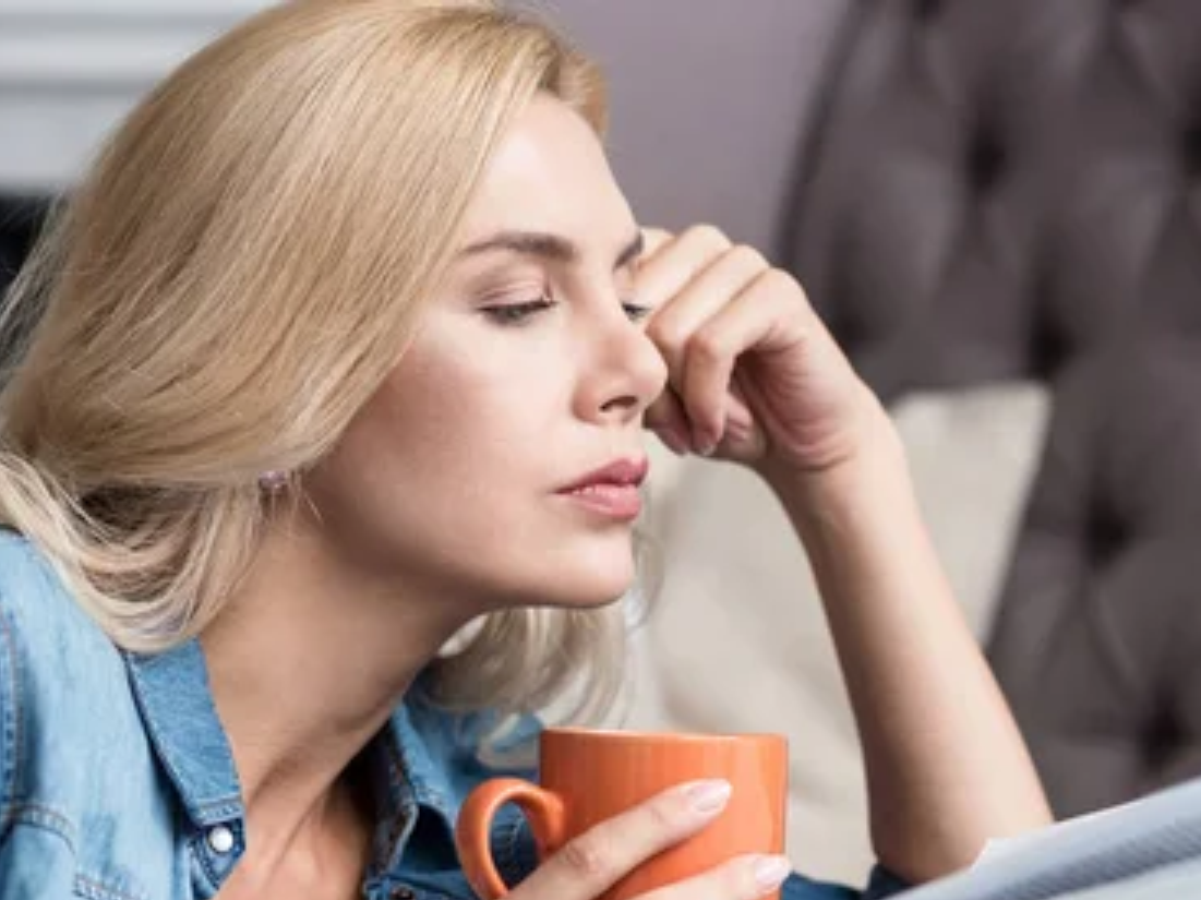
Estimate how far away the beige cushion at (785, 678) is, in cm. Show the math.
Edges: (1035, 383), (804, 872)
Real size ≈ 26.1 cm
Apparent size = √((1035 - 804)² + (872 - 383)²) = 541 px
Focal length ≈ 4190 px
Distance = focal length · real size / apparent size = 4190 · 26.1 / 541 = 202.1 cm
